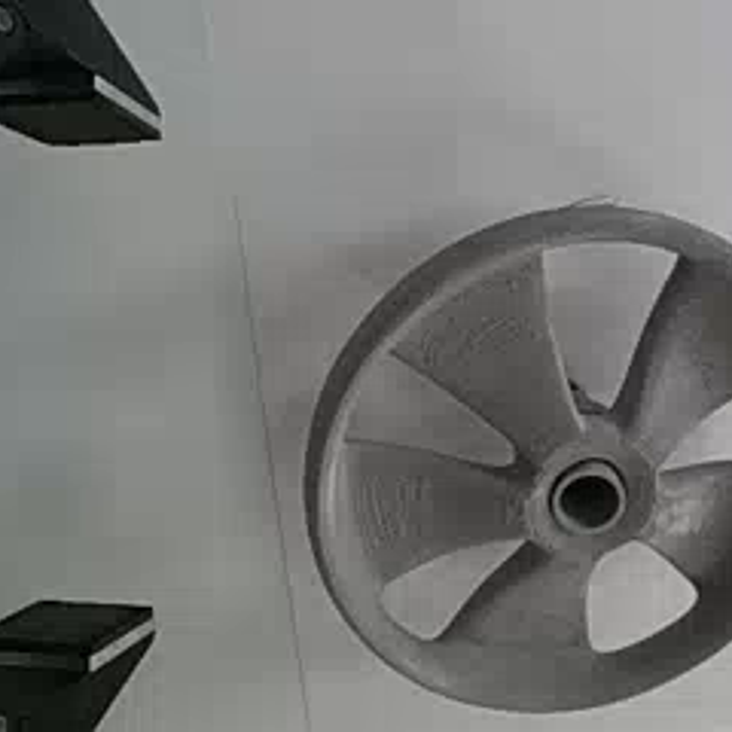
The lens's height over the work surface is 16.2 inches.
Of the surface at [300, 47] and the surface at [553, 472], the surface at [300, 47] is lower.
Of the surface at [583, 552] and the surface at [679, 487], the surface at [679, 487] is lower.
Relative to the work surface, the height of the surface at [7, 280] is 0.0 inches.
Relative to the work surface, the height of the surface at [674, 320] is 3.1 inches.
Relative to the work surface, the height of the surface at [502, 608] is 3.9 inches.
